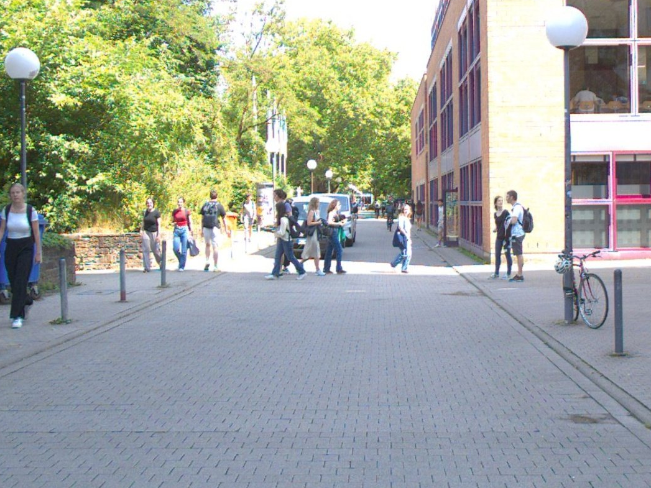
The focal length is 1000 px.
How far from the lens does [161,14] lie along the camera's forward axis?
39.2 meters

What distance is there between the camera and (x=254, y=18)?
63.5m

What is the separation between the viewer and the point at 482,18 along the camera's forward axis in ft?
88.5

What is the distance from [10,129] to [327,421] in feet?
63.0

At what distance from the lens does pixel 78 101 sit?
79.8 feet

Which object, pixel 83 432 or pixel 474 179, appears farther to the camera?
pixel 474 179

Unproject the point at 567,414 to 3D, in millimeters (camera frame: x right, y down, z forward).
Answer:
(1848, 1247, 7598)

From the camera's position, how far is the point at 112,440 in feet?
22.6

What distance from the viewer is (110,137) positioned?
1005 inches

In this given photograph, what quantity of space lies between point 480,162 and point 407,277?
7668mm

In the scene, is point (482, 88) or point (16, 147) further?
point (482, 88)

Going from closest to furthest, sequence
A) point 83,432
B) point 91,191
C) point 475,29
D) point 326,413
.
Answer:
point 83,432 < point 326,413 < point 91,191 < point 475,29

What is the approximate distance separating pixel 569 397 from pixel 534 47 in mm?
18899

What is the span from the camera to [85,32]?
91.0ft

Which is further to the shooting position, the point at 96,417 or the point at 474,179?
the point at 474,179

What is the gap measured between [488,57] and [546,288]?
361 inches

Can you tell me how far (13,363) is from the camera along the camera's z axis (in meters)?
10.2

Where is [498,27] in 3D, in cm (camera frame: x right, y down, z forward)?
(450, -538, 2580)

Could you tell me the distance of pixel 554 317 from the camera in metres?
13.6

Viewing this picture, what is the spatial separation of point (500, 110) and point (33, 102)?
11718mm

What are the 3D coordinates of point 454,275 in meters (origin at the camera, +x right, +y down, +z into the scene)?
(2.99, 0.70, 23.23)

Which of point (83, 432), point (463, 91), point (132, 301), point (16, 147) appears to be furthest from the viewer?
point (463, 91)

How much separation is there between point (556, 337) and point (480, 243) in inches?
692
